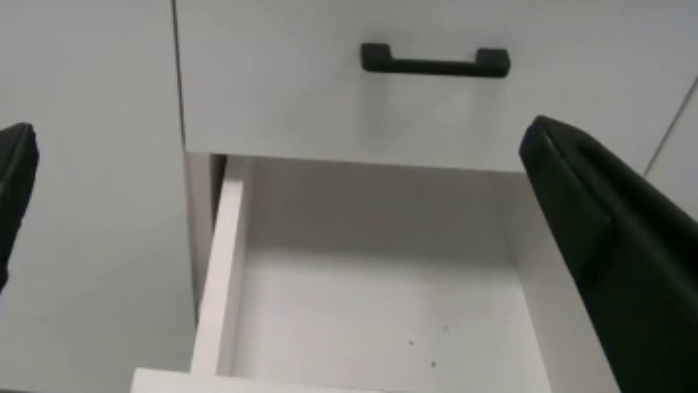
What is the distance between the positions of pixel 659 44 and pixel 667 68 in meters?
0.022

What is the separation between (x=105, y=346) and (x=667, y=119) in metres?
0.582

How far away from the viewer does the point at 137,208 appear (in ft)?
1.838

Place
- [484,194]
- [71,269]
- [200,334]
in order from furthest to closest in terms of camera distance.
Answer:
[484,194] > [71,269] > [200,334]

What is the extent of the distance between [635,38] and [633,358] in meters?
0.419

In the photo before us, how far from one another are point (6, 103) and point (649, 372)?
0.503 metres

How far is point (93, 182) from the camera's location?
0.539 m

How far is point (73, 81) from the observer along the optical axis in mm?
470

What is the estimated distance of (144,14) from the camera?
1.430ft

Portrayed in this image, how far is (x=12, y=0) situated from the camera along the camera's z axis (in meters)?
0.423

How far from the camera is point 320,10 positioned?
0.443 meters

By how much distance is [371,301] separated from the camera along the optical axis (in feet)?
2.124

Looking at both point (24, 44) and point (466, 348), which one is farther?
point (466, 348)

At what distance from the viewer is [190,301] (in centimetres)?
64.7

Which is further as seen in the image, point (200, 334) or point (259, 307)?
point (259, 307)

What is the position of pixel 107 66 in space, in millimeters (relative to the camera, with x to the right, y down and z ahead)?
(-181, -98, 462)

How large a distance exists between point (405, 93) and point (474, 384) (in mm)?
270

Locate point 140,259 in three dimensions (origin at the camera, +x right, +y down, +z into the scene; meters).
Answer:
(-0.201, 0.061, 0.605)

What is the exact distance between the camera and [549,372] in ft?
2.009

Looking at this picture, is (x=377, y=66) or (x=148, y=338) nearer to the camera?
(x=377, y=66)

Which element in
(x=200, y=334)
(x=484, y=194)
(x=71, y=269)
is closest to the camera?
(x=200, y=334)

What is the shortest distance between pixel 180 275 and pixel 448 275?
10.57 inches

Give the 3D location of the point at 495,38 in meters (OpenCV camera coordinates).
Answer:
(0.098, -0.109, 0.468)
